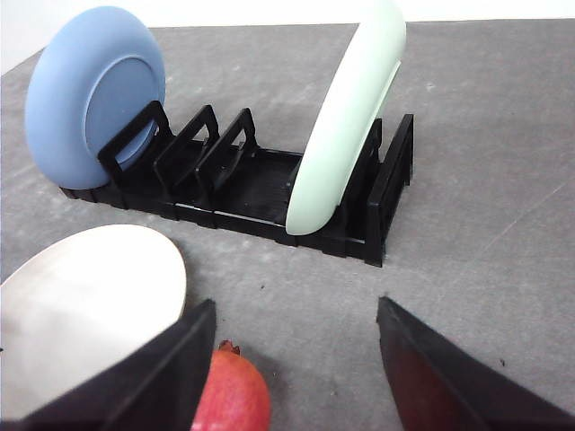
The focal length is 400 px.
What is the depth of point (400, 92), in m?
0.528
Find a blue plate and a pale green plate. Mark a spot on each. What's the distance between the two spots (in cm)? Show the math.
Blue plate: at (94, 94), depth ≈ 38.8 cm
Pale green plate: at (346, 118), depth ≈ 24.7 cm
Offset across the image ≈ 22.8 cm
Depth offset = 38.8 − 24.7 = 14.1 cm
Distance = √(offset across the image² + depth offset²) = √(22.8² + 14.1²) = 26.8 cm
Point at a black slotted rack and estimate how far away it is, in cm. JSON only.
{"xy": [261, 192], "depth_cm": 44.3}
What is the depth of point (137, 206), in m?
0.465
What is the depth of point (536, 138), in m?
0.426
